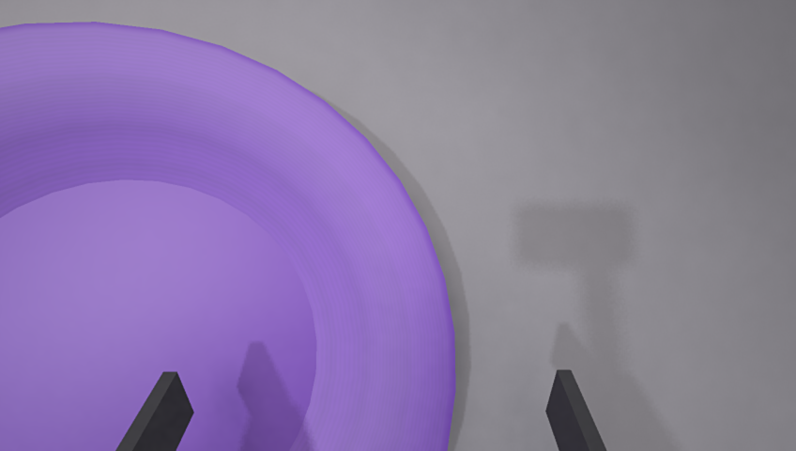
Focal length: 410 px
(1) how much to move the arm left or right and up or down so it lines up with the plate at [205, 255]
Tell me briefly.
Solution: That's 6.4 cm left and 1.6 cm up.
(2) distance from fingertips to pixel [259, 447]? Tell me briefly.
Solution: Around 5.9 cm to pixel [259, 447].
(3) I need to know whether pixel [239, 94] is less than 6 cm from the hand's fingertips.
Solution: no
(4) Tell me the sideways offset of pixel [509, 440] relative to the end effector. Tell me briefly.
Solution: From here, 5.6 cm right.
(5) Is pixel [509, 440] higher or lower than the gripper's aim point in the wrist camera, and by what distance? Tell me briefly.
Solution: I'd say 6.3 cm down.
